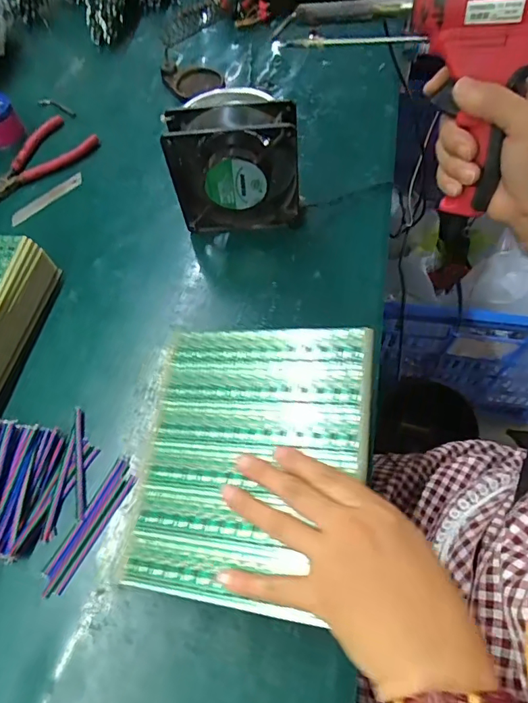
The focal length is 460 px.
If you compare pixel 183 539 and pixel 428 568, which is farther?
pixel 183 539

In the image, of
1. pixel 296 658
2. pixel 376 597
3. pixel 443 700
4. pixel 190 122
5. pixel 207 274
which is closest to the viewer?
pixel 443 700

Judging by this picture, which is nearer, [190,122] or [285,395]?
[285,395]

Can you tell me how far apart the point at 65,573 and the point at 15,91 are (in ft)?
2.10

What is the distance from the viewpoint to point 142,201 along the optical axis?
530 mm

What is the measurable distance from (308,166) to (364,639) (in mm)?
456

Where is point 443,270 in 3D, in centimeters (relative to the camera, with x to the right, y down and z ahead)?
(41.3, -18.8, 108.1)

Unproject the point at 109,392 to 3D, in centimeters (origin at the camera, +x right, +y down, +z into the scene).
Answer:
(-14.0, 3.7, 41.6)

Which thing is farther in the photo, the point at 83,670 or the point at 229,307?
the point at 229,307

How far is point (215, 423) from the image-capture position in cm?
35.1

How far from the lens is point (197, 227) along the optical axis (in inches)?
19.35

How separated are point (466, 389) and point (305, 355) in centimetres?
77.1

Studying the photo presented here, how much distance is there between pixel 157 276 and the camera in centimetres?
47.1

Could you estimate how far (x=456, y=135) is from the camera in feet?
1.10

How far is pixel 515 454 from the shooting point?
1.589 ft

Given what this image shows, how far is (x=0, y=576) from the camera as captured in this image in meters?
0.35

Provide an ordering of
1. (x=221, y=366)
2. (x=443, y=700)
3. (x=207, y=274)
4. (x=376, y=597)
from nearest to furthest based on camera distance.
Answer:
(x=443, y=700) → (x=376, y=597) → (x=221, y=366) → (x=207, y=274)

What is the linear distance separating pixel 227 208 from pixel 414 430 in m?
0.76

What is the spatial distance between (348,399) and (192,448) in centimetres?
12.1

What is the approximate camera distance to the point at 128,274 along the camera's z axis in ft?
1.55

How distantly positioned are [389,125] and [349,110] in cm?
5.4

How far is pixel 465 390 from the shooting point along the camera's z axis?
1.01 metres

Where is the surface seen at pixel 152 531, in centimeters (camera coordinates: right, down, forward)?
(-8.0, 12.8, 33.1)
